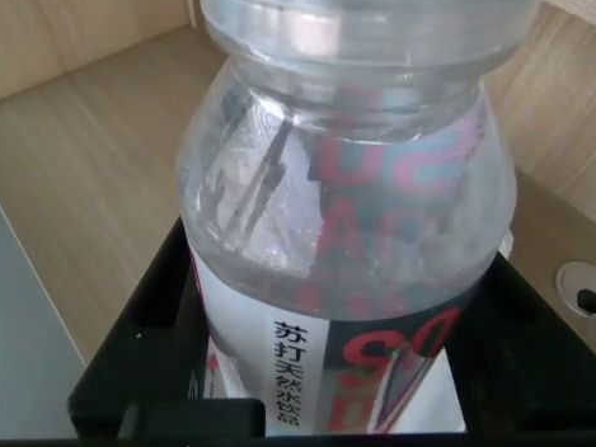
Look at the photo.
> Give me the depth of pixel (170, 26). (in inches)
Approximately 21.4 in.
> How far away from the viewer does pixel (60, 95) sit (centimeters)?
About 46.1 cm.
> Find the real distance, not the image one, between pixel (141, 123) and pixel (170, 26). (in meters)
Roughly 0.188 m.
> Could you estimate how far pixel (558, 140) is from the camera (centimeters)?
It's roughly 39.7 cm from the lens.
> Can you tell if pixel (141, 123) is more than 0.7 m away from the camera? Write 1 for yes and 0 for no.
0
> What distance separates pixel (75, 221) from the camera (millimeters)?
About 369 mm.
